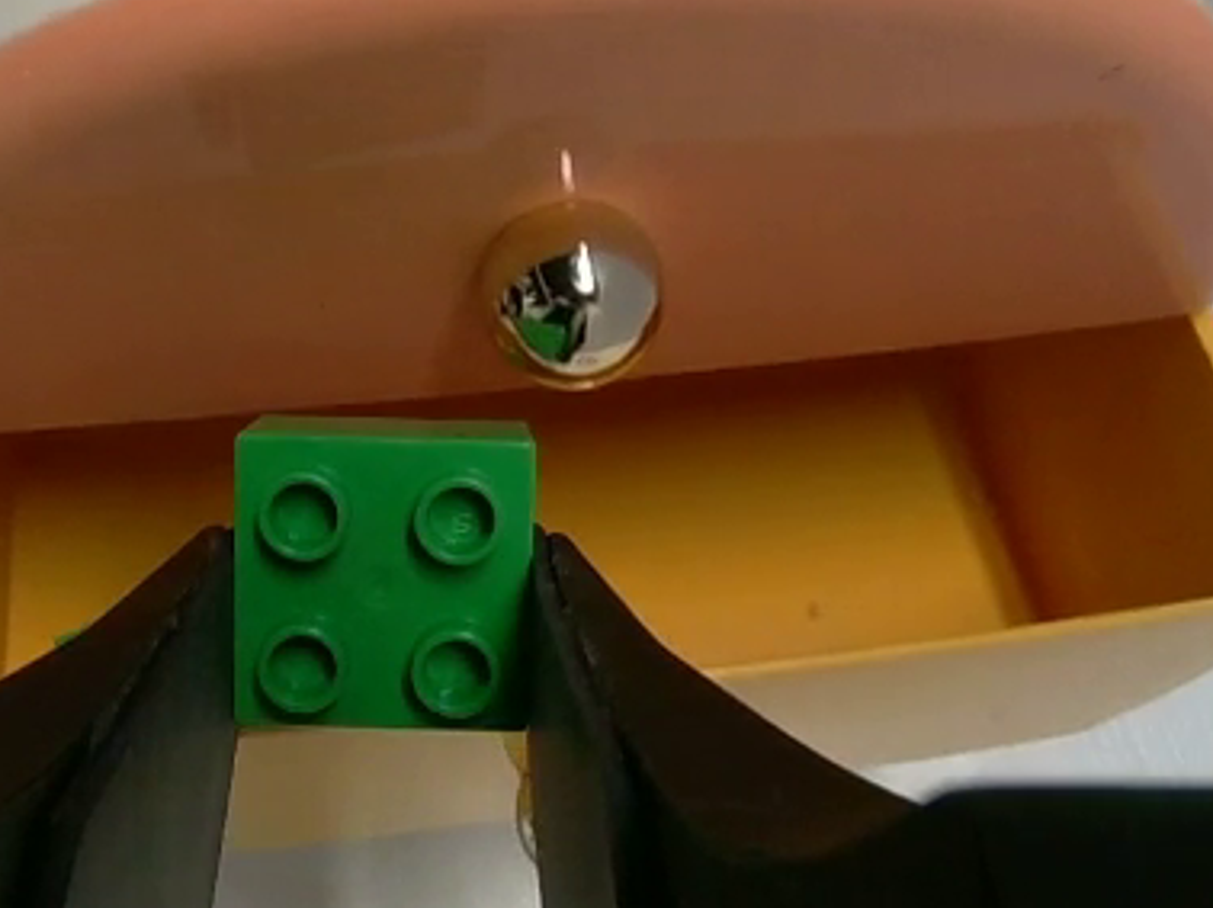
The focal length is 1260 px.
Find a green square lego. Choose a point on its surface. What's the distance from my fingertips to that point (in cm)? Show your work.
Where the fingertips would meet: at (387, 563), depth ≈ 14.9 cm
Green square lego: at (386, 514), depth ≈ 13.2 cm
Ahead = object depth − fingertip depth = 13.2 − 14.9 = -1.7 cm
Right of the fingertips ≈ 0.1 cm
Down from the fingertips ≈ -0.7 cm
Total distance = √(ahead² + right² + down²) = √((-1.7)² + 0.1² + (-0.7)²) = 1.8 cm
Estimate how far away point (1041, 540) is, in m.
0.248
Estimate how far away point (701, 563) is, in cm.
25.5
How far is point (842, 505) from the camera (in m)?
0.260
